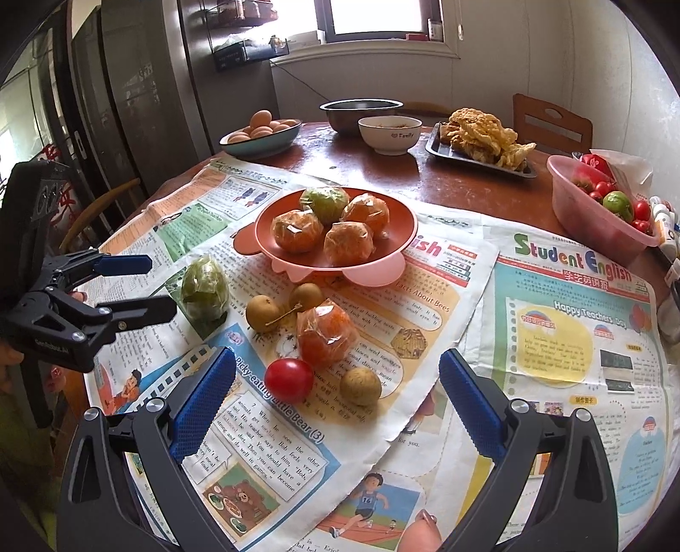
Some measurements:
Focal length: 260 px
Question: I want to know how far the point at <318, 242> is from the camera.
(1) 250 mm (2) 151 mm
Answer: 1

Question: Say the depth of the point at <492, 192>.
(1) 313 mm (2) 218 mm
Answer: 1

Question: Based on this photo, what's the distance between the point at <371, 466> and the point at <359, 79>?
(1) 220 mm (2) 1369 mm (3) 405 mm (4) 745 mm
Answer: 2

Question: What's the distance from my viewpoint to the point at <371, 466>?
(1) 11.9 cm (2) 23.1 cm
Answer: 1

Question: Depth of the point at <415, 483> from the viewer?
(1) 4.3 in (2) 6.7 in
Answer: 1

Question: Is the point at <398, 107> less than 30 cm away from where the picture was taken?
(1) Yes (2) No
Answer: 2

